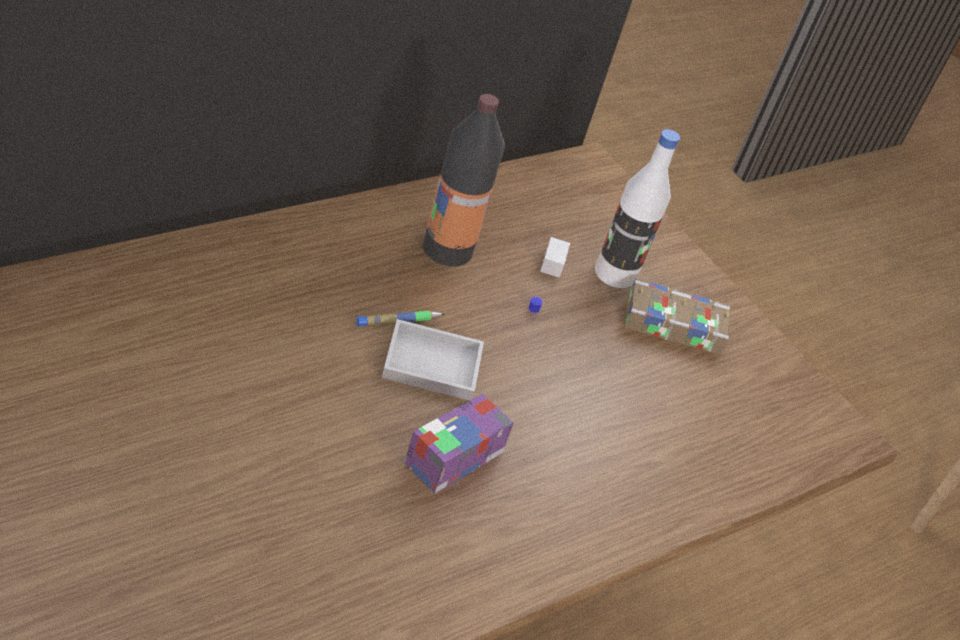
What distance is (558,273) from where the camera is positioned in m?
2.26

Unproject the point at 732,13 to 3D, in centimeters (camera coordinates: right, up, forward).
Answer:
(84.6, 102.7, 442.4)

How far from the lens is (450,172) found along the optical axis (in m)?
2.11

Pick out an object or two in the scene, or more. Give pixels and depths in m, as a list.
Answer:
- box [458, 442]: 1.849 m

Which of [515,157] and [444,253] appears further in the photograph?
[515,157]

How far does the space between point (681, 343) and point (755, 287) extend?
1220 mm

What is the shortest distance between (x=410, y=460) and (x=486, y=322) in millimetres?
350

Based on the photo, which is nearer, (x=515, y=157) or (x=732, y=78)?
(x=515, y=157)

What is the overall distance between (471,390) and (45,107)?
29.26 inches

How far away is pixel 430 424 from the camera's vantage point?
1.86m

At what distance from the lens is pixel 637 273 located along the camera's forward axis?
2.28m

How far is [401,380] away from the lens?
6.565ft

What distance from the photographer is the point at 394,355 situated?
203.9cm

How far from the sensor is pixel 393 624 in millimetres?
1693

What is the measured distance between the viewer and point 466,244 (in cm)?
220.0

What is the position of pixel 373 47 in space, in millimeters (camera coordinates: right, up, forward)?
(-174, 446, 2161)

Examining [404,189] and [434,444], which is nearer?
[434,444]

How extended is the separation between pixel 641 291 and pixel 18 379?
1.00m
